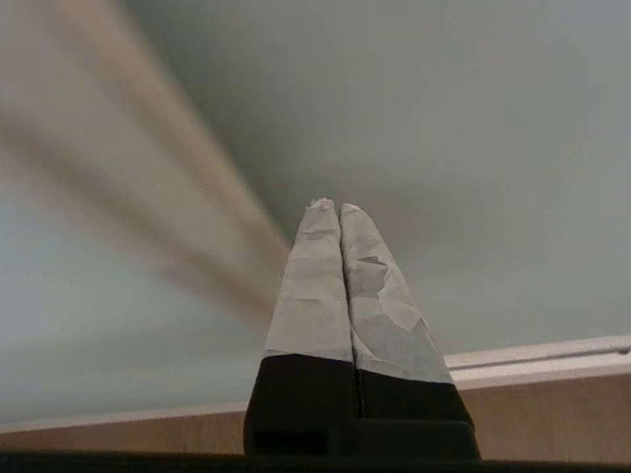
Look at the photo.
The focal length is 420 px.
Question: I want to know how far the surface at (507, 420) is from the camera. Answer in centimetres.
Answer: 76.4 cm

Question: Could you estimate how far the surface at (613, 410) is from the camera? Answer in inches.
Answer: 29.3 in

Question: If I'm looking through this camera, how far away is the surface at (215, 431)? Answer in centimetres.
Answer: 81.9 cm

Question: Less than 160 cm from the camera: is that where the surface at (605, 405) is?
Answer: yep

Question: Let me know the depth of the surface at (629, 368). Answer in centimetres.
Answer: 74.0 cm

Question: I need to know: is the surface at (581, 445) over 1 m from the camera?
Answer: nope

